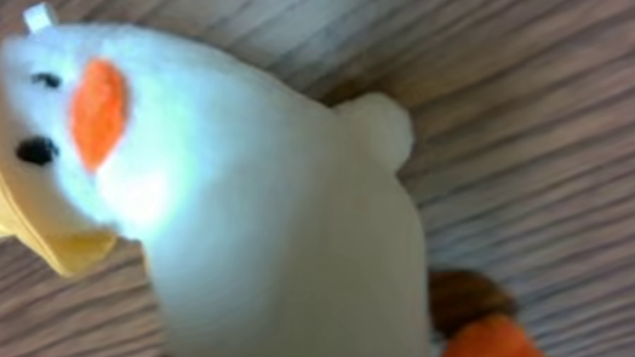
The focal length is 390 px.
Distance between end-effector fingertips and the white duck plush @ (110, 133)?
6.0 cm
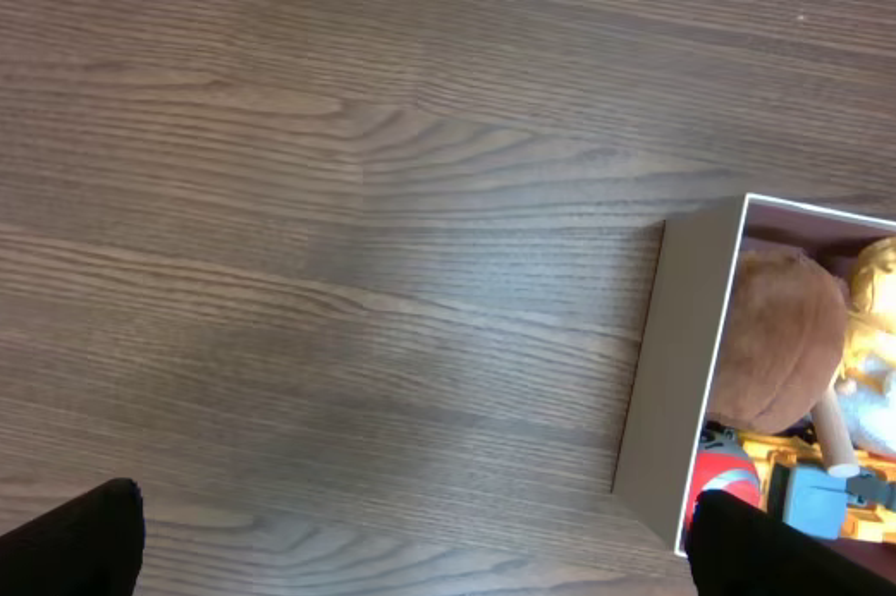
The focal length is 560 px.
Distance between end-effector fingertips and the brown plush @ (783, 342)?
28.1 cm
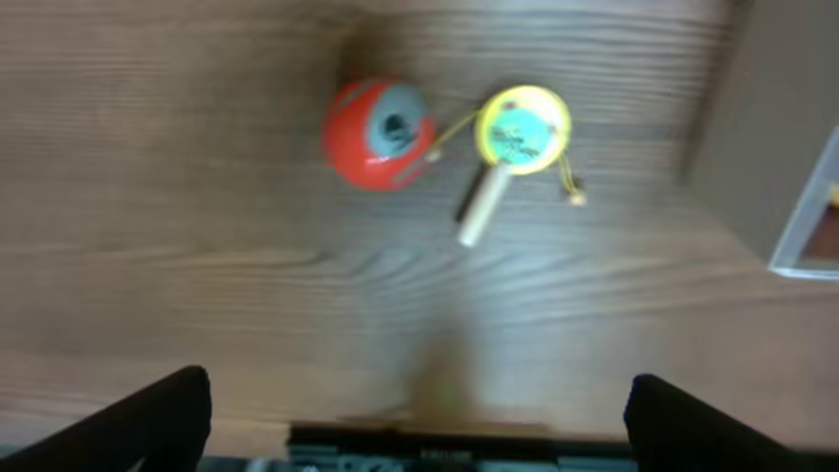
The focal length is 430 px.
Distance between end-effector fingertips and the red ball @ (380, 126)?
13.5 cm
